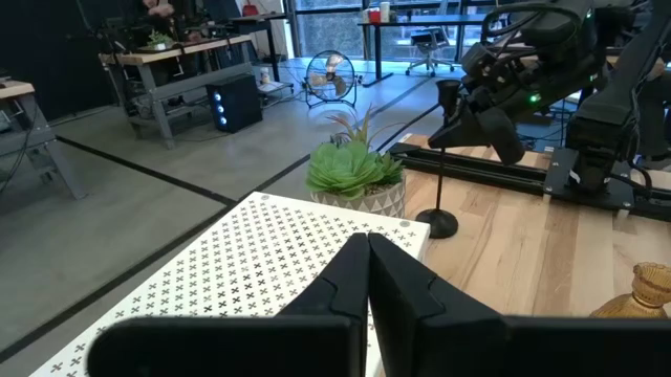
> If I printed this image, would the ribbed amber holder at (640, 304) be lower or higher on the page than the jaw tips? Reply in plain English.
In the image, the ribbed amber holder at (640, 304) appears lower than the jaw tips.
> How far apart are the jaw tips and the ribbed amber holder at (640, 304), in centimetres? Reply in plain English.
The separation between the fingertips and the ribbed amber holder at (640, 304) measures 38.6 cm.
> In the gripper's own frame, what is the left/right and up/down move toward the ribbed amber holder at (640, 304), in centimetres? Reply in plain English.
The alignment correction needed for the ribbed amber holder at (640, 304) in the tool frame is 29.5 cm to the right and 16.8 cm down.
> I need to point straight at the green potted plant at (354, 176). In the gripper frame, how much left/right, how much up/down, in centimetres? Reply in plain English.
Aligning the claw with the green potted plant at (354, 176) in the end effector's frame takes 1.0 cm to the right and 7.2 cm down.
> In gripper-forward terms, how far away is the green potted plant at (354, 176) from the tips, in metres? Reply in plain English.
The approach depth from the fingertips to the green potted plant at (354, 176) is about 0.309 m.
